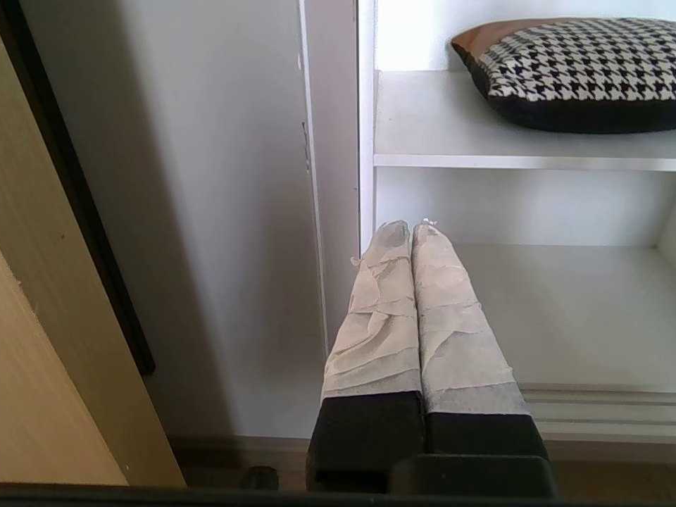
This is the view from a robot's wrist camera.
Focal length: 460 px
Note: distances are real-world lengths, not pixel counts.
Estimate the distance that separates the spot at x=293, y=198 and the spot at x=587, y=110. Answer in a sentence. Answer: The 3D distance between the spot at x=293, y=198 and the spot at x=587, y=110 comes to 16.0 inches.
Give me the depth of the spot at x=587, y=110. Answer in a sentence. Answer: The spot at x=587, y=110 appears at a camera distance of 23.0 inches.
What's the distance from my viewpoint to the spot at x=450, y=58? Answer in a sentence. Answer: In camera coordinates, the spot at x=450, y=58 has a depth of 37.7 inches.
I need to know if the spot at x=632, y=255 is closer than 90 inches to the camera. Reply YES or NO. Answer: YES
